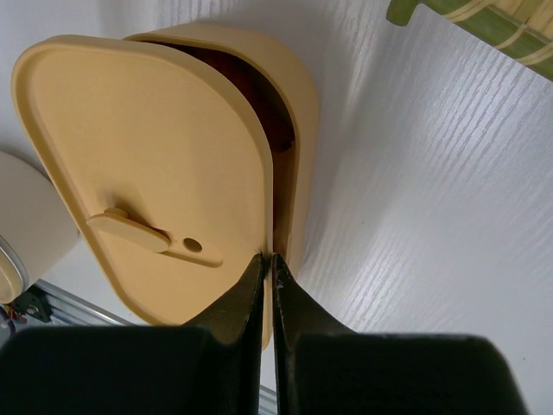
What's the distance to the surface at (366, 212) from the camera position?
about 19.6cm
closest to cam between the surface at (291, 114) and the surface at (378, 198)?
the surface at (291, 114)
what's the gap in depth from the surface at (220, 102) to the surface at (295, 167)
about 5.3cm
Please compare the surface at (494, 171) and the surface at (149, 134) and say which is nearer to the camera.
the surface at (149, 134)
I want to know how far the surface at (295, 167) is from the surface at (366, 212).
about 6.5cm
